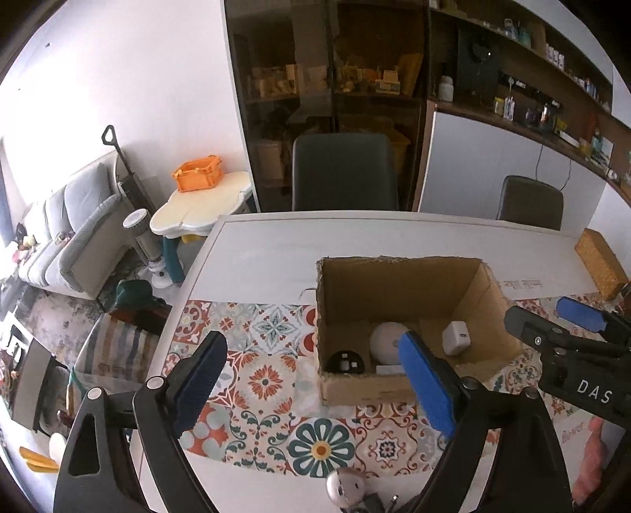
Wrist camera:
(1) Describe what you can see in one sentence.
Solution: An open cardboard box holding a few small white and black items sits on a white table with a colourful tile-patterned runner, with black gripper arms in front and a sofa, chairs and kitchen counter in the background.
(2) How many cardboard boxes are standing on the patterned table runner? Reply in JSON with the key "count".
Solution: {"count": 1}
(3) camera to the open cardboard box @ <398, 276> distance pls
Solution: 12.1 inches.
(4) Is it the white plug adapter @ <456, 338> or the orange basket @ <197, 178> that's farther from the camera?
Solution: The orange basket.
